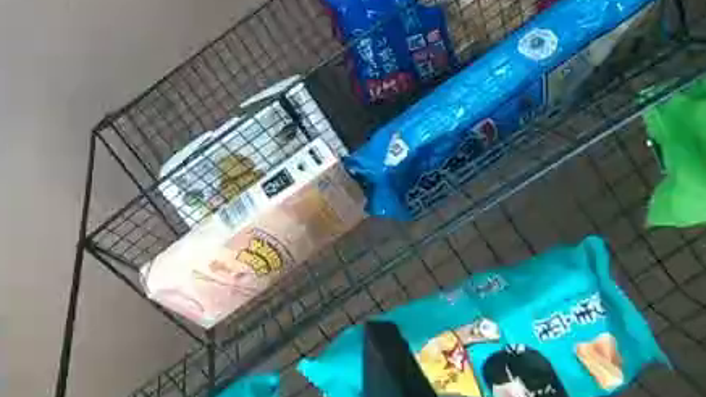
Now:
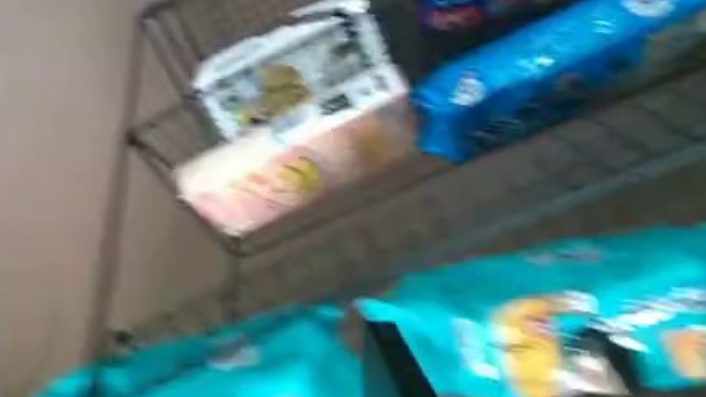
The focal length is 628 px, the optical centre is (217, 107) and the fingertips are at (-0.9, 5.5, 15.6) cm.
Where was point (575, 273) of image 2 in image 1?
[481, 303]
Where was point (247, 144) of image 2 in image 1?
[201, 233]
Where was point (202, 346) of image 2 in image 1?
out of view
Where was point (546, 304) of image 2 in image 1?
[458, 337]
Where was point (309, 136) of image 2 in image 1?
[258, 216]
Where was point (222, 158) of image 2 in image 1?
[180, 251]
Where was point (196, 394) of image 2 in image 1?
out of view
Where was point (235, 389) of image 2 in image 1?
out of view
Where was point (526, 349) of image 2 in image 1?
[448, 384]
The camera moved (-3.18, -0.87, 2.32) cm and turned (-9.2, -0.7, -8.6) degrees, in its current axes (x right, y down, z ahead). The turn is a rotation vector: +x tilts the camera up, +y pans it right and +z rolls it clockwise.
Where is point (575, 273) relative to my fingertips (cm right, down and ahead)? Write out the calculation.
Same point in image 1: (481, 303)
Lens distortion: small
With the camera's turn undone = (481, 303) rotated by (9.2, 0.7, 8.6) degrees = (455, 234)
Parallax in x = 455 − 575 = -120 px
Pixels from centre = 455 − 217 = 238 px
Depth = (focal length × move right − pixels from centre × move ahead) ÷ parallax = (628 × (-3.18) − 238 × 2.32) ÷ (-120) = (-1997.04 − 552.16) ÷ (-120) = -2549.2 ÷ (-120) = 21.2 cm
Right of the camera = (x − centre x) × depth ÷ focal length = (575 − 217) × 21.2 ÷ 628 = 12.1 cm
Down from the camera = (y − centre y) × depth ÷ focal length = (273 − 107) × 21.2 ÷ 628 = 5.6 cm
Offset = (right, down, depth) − fingertips = (12.1, 5.6, 21.2) − (-0.9, 5.5, 15.6) = (13.0, 0.1, 5.6) cm
Between the fingers? no
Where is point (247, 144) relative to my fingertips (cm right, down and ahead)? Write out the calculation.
Same point in image 1: (201, 233)
Lens distortion: small
With the camera's turn undone = (201, 233) rotated by (9.2, 0.7, 8.6) degrees = (198, 128)
Parallax in x = 198 − 247 = -49 px
Pixels from centre = 198 − 217 = -19 px
Depth = (focal length × move right − pixels from centre × move ahead) ÷ parallax = (628 × (-3.18) − (-19) × 2.32) ÷ (-49) = (-1997.04 − (-44.08)) ÷ (-49) = -1952.96 ÷ (-49) = 39.9 cm
Right of the camera = (x − centre x) × depth ÷ focal length = (247 − 217) × 39.9 ÷ 628 = 1.9 cm
Down from the camera = (y − centre y) × depth ÷ focal length = (144 − 107) × 39.9 ÷ 628 = 2.4 cm
Offset = (right, down, depth) − fingertips = (1.9, 2.4, 39.9) − (-0.9, 5.5, 15.6) = (2.8, -3.1, 24.3) cm
Between the fingers? no
